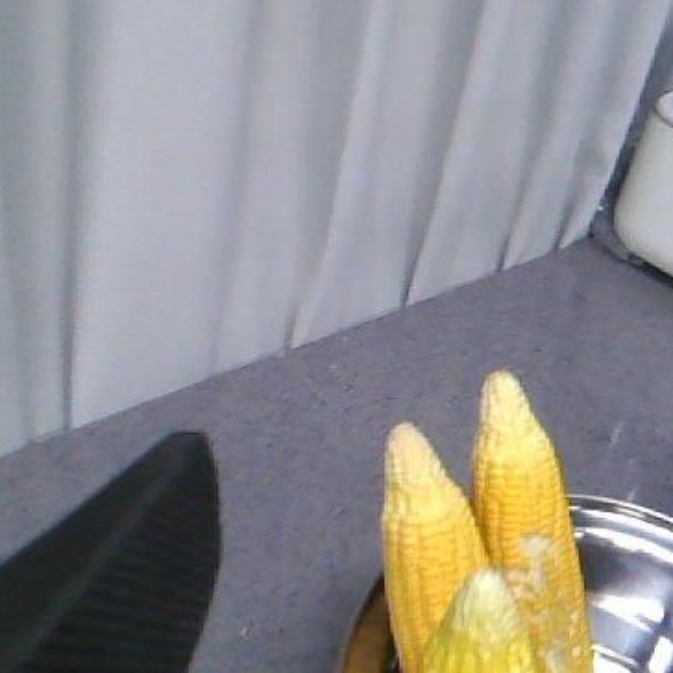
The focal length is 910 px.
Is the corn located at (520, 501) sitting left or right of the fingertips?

Right

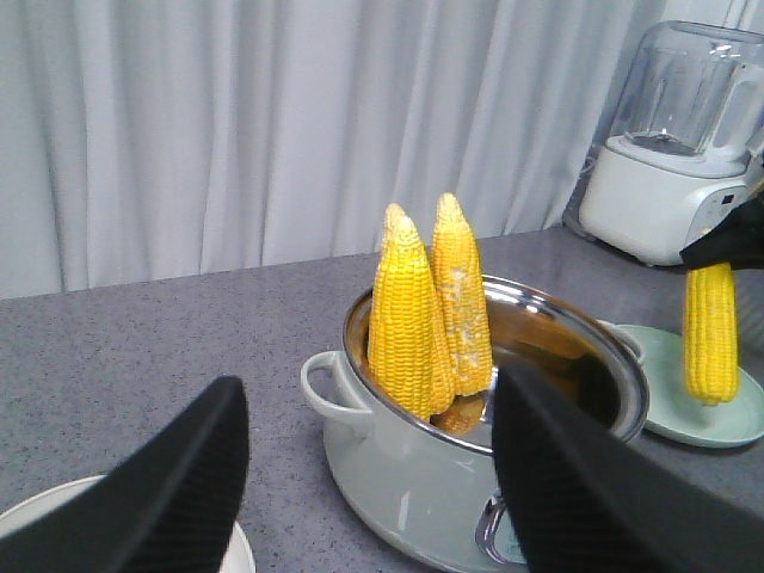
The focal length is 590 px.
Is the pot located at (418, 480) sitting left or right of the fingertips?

Right

